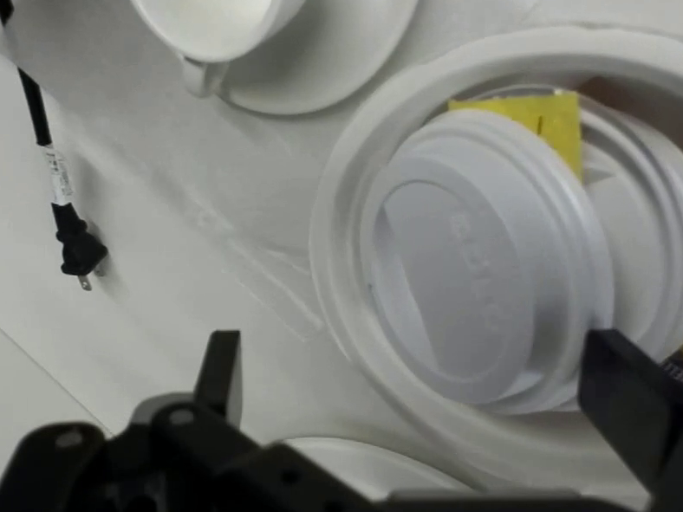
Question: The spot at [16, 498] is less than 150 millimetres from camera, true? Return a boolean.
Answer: true

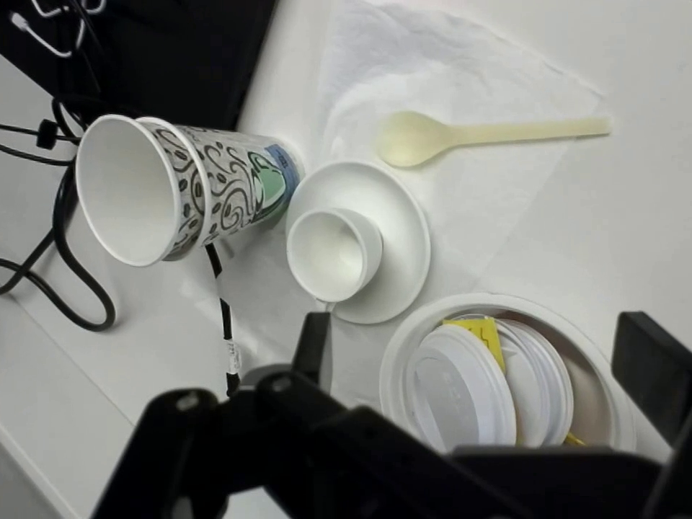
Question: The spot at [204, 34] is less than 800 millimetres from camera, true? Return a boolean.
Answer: true

